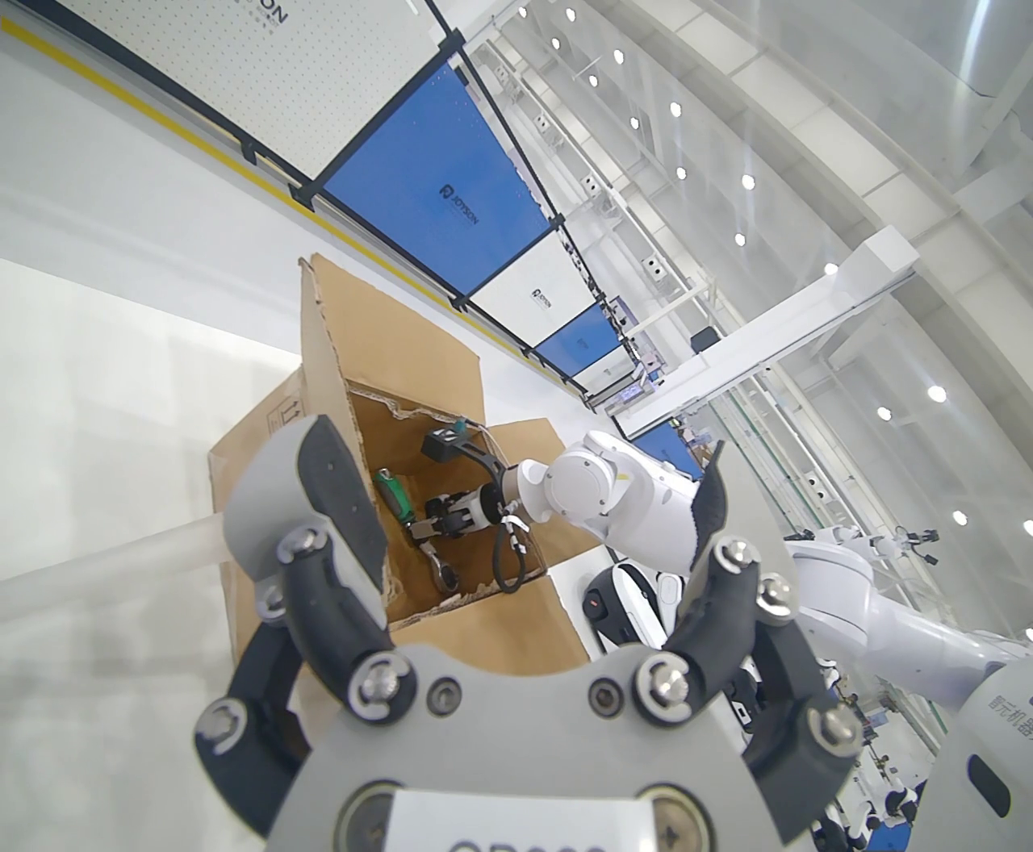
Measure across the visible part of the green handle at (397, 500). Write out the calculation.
Real span ≈ 8.7 cm
Edges: (379, 470), (411, 523)
Span in the image = √((411 - 379)² + (523 - 470)²) = 62 px
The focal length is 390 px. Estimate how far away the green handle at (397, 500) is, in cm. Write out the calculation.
Distance from the camera = focal length × real span / span in the image = 390 × 8.7 / 62 = 54.7 cm
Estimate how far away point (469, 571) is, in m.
0.53
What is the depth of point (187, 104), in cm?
153.6
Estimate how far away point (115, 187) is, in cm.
114.0
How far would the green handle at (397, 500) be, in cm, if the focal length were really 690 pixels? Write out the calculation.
Distance from the camera = focal length × real span / span in the image = 690 × 8.7 / 62 = 96.8 cm
